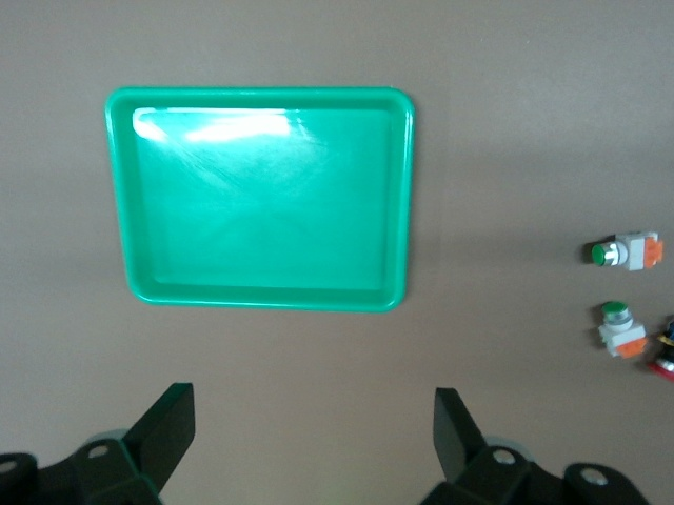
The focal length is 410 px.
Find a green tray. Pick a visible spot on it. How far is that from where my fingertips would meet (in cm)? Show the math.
Where the fingertips would meet: at (314, 411), depth ≈ 16.4 cm
Green tray: at (263, 197), depth ≈ 48.4 cm
Forward = object depth - fingertip depth = 48.4 - 16.4 = 32.0 cm
Right of the fingertips ≈ -8.0 cm
Down from the fingertips ≈ -13.3 cm
Straight-line distance = √(forward² + right² + down²) = √(32.0² + (-8.0)² + (-13.3)²) = 35.6 cm
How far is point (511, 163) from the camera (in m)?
0.460
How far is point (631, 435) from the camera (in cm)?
55.2
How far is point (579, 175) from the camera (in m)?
0.459
